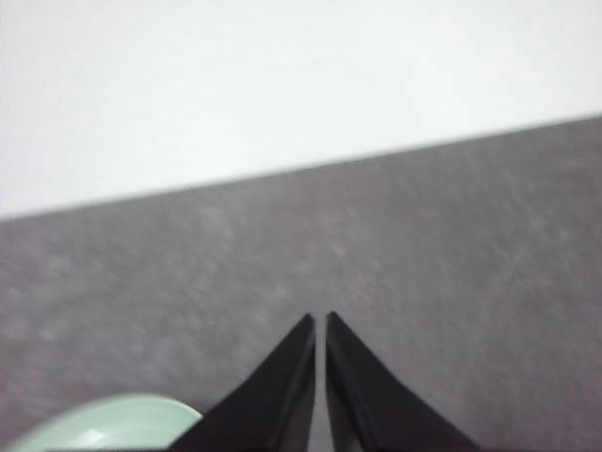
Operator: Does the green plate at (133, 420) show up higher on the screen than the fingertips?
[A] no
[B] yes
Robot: A
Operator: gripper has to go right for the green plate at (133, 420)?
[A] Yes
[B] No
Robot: B
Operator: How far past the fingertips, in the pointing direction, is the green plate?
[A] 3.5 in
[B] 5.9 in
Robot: B
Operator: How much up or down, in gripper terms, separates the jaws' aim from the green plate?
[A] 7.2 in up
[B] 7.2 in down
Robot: B
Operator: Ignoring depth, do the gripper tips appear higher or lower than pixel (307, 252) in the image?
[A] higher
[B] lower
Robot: B
